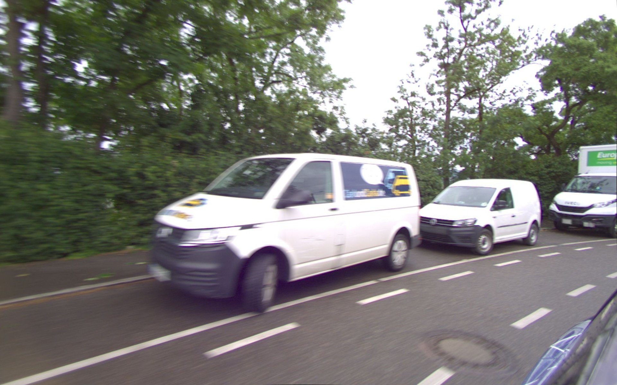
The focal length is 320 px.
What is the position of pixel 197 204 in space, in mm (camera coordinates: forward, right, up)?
(3842, -1289, -188)

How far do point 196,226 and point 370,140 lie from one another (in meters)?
9.70

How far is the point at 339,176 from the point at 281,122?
5.61m

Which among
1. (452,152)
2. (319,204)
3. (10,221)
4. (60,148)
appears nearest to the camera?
(319,204)

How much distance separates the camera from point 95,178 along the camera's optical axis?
20.0 feet

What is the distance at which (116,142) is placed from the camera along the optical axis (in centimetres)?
647

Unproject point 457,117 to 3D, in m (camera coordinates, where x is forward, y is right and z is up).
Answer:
(18.03, 8.66, 3.87)

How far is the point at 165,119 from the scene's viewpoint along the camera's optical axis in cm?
790

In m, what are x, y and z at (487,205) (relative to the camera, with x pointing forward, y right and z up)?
(7.75, 4.45, -0.38)

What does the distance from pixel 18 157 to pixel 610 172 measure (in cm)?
1721

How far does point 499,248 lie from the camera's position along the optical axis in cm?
805

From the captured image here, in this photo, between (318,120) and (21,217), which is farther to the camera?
(318,120)

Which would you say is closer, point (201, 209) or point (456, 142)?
point (201, 209)

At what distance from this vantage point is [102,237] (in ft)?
20.3

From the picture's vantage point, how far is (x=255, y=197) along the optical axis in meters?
3.75

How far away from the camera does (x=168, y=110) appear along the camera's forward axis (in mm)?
8214

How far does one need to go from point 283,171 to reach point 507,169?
17.0 metres

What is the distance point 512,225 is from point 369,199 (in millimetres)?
5185

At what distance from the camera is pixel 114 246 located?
651 centimetres

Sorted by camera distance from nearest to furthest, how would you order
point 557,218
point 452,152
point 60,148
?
point 60,148 < point 557,218 < point 452,152

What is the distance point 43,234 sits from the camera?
219 inches

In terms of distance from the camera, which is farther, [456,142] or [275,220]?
[456,142]

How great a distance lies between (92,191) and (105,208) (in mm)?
415
